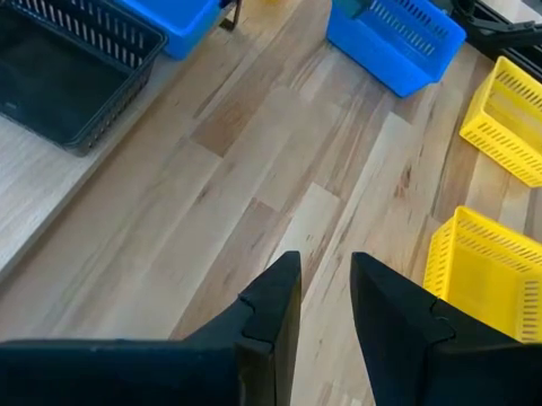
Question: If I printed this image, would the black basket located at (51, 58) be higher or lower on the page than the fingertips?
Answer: higher

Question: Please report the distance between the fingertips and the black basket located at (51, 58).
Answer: about 34.6 centimetres

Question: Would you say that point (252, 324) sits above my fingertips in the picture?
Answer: no

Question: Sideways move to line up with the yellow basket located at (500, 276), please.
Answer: right 22.5 centimetres

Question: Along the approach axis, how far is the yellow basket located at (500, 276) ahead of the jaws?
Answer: about 27.5 centimetres

